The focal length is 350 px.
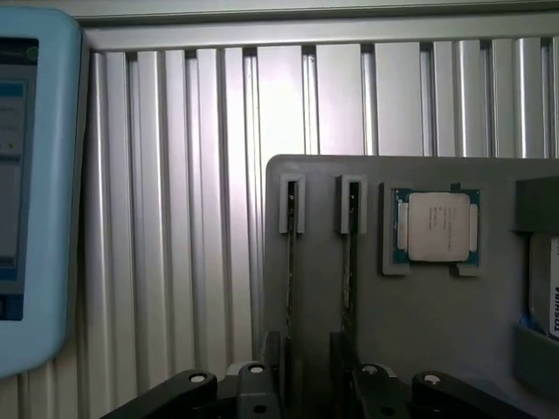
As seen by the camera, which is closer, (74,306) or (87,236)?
(74,306)

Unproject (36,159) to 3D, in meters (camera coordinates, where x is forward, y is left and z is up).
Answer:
(0.196, 0.140, 0.031)

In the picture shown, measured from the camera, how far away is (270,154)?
0.231m

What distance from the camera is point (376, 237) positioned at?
0.222m

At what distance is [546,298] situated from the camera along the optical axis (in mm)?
200

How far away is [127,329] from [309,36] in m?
0.234

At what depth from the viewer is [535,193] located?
0.203 metres

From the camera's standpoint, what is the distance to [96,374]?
232mm

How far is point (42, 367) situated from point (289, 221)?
198mm

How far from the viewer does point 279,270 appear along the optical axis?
0.224 metres

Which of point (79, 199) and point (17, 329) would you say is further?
point (79, 199)

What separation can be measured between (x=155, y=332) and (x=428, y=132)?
229 mm

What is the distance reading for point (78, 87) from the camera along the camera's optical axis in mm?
206

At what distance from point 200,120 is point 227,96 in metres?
0.024

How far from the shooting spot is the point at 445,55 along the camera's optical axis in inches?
9.09

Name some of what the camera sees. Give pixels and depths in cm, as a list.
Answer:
- processor chip [436, 228]: 20.9 cm
- slatted metal table [192, 218]: 23.4 cm
- grey parts holder [436, 349]: 22.2 cm

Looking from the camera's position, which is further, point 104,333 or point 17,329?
point 104,333

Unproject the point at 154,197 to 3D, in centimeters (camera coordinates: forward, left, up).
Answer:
(23.3, 8.4, 1.1)
